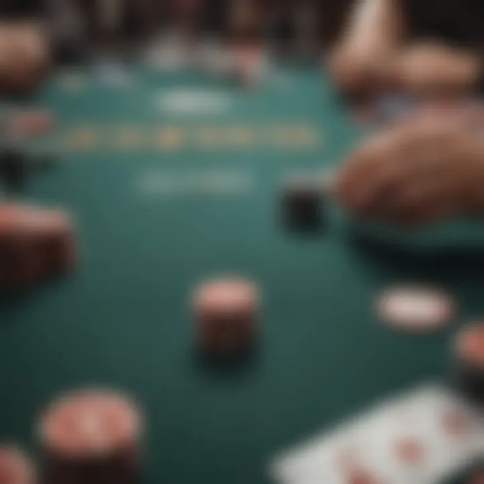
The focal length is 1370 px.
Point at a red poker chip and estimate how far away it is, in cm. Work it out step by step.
Location: (90, 425)
Edges: (39, 430), (141, 419)
Span in pixels = sqrt((141 - 39)^2 + (430 - 419)^2) = 103 px
True span: about 4.0 cm
Depth = focal length * true span / span in pixels = 1370 * 4.0 / 103 = 53.2 cm
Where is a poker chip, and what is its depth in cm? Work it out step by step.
Location: (415, 308)
Edges: (376, 306), (454, 309)
Span in pixels = sqrt((454 - 376)^2 + (309 - 306)^2) = 78 px
True span: about 3.8 cm
Depth = focal length * true span / span in pixels = 1370 * 3.8 / 78 = 66.7 cm
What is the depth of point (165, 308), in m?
0.677
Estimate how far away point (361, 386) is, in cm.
59.6
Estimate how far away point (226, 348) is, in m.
0.626
